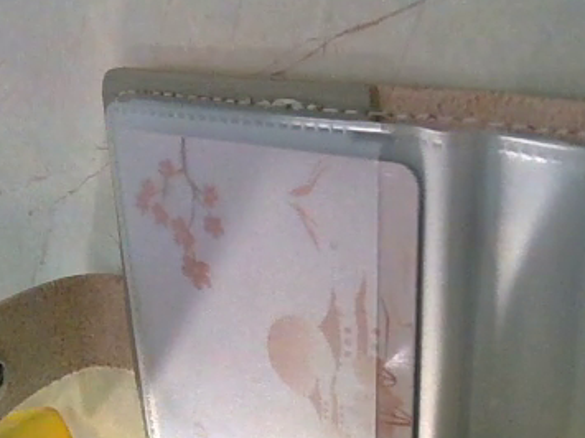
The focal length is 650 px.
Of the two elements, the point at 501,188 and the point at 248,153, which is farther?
the point at 248,153

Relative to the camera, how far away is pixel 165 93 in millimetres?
115

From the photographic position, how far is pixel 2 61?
15.6cm

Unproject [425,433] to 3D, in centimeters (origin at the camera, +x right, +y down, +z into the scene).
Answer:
(1.9, 3.0, 8.8)

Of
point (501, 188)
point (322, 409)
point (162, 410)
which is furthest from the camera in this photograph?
point (162, 410)

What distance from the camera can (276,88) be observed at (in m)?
0.097

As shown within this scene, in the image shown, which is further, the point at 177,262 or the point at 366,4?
the point at 177,262

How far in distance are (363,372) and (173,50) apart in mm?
61

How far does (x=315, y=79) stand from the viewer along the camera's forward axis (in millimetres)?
91

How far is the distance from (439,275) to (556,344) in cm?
1.7

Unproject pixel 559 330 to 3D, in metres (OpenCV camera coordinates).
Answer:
(0.031, 0.013, 0.072)

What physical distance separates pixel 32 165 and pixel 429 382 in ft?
0.364

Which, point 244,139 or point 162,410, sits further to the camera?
point 162,410

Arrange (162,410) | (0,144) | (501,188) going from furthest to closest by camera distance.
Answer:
(0,144) → (162,410) → (501,188)

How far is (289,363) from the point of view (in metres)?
0.103

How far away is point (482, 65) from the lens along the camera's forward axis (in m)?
0.073

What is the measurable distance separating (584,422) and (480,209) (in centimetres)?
2.8

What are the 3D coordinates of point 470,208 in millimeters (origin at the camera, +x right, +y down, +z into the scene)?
(22, -1, 77)

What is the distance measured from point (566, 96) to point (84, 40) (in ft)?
0.309

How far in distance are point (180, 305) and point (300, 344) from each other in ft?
0.089

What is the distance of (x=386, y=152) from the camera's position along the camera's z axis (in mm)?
85

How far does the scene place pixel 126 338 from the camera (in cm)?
14.1

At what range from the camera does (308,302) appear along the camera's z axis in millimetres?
98
